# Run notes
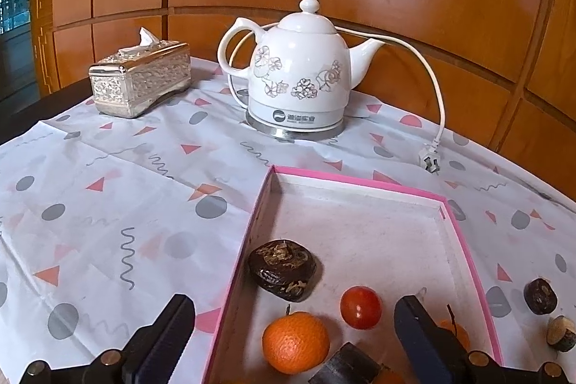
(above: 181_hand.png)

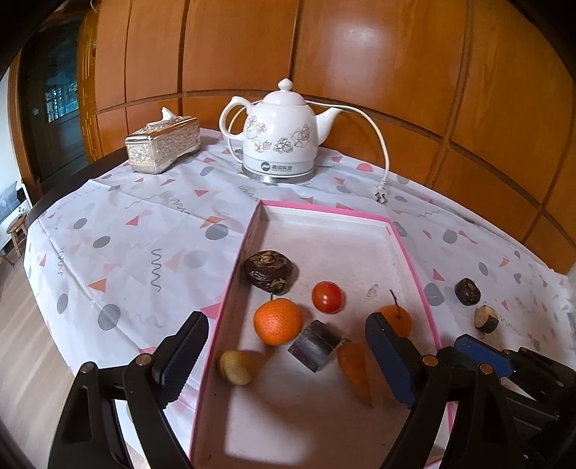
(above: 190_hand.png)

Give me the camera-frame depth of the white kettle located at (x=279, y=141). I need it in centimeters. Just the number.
34.7
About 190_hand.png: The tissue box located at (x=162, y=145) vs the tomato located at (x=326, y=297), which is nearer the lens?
tomato
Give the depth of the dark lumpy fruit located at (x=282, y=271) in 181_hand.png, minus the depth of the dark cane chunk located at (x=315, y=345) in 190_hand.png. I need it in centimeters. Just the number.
5.0
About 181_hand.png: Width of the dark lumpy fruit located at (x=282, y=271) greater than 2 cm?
Yes
